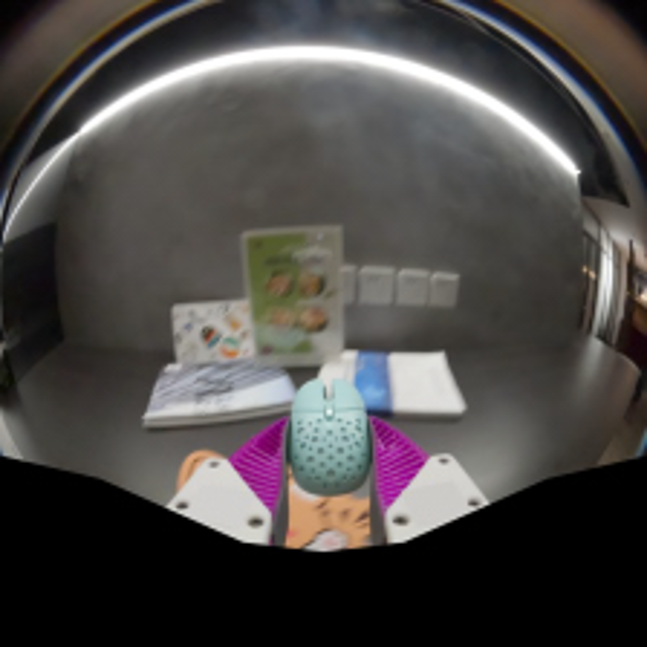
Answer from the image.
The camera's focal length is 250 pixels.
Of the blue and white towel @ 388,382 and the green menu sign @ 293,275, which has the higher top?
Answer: The green menu sign.
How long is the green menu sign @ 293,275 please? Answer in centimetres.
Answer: 31.0cm.
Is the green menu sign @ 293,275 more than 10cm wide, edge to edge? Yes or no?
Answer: Yes.
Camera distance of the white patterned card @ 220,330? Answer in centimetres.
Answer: 59.6cm.
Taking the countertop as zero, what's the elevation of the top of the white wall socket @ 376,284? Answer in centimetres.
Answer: 23.4cm.
